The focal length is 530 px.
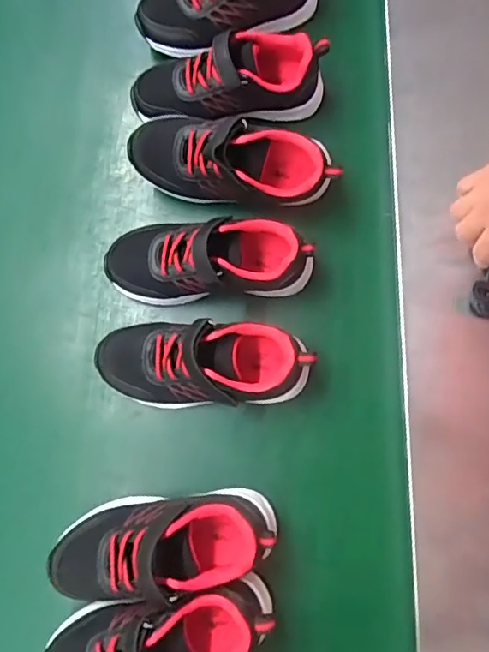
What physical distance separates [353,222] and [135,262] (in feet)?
0.776

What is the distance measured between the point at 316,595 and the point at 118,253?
374 mm

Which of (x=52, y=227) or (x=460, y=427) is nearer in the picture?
(x=460, y=427)

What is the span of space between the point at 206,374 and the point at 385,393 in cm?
19.0

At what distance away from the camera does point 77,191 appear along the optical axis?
1.919ft

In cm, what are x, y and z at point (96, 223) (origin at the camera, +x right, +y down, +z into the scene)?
(-15.8, -11.1, 57.4)

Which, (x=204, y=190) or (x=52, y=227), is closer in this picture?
(x=204, y=190)

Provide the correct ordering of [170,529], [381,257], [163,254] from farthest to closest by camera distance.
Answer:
1. [381,257]
2. [163,254]
3. [170,529]

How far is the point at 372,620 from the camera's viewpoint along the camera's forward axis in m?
0.495

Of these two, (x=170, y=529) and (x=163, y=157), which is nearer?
(x=170, y=529)

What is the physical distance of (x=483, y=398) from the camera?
50.9 centimetres

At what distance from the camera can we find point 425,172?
542 millimetres

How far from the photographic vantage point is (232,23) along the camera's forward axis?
558 millimetres

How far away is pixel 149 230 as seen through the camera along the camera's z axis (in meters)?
0.526

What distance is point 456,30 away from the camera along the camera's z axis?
62.0cm

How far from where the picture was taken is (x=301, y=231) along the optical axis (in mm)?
549

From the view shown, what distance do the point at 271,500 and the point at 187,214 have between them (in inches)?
11.86

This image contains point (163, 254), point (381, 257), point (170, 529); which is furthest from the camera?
point (381, 257)

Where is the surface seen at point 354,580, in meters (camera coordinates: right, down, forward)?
(0.105, 0.240, 0.500)

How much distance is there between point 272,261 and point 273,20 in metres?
0.275

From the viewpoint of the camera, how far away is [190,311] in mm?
545

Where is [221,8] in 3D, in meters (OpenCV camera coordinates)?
(-0.024, -0.335, 0.548)

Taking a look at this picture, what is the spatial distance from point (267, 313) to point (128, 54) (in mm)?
345
